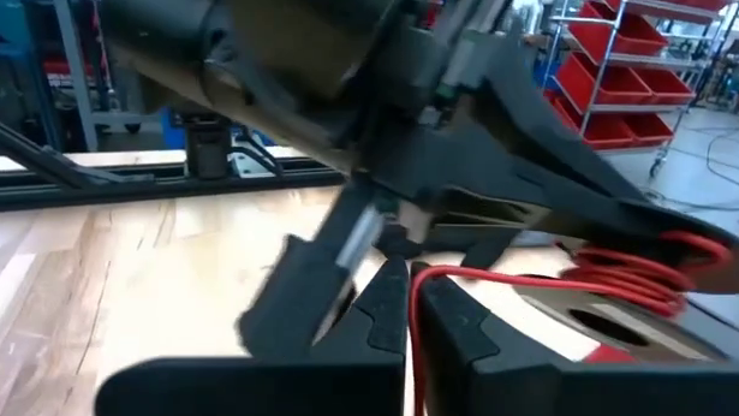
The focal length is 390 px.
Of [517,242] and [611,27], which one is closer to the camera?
[517,242]

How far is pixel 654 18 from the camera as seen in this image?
105.74 inches

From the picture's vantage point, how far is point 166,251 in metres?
0.372

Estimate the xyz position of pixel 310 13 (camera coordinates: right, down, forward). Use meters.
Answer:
(-0.015, -0.048, 0.096)

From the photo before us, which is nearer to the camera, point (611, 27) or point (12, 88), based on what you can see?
point (12, 88)

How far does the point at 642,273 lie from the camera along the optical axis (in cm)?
12.4

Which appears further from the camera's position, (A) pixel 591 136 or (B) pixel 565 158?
(A) pixel 591 136

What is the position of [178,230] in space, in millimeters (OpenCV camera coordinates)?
(-201, 23, 409)

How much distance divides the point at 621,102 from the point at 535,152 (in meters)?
3.198

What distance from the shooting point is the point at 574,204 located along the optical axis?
12.1cm

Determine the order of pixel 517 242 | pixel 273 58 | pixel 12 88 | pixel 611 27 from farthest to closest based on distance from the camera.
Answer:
pixel 611 27 → pixel 12 88 → pixel 517 242 → pixel 273 58

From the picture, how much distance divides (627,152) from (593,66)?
805 millimetres

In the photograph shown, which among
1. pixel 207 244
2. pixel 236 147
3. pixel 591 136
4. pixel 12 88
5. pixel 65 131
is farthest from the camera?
pixel 591 136

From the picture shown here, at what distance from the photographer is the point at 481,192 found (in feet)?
0.391

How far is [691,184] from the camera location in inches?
121.26

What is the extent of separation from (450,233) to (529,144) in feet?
1.007

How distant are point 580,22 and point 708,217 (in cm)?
153.9

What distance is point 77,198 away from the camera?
431mm

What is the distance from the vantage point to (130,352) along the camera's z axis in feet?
0.864

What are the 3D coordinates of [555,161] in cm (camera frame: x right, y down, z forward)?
(6.0, -1.5, 12.5)

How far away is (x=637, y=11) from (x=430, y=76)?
315.0 cm

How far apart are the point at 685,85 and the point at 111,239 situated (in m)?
3.891

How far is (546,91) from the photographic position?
9.727 feet
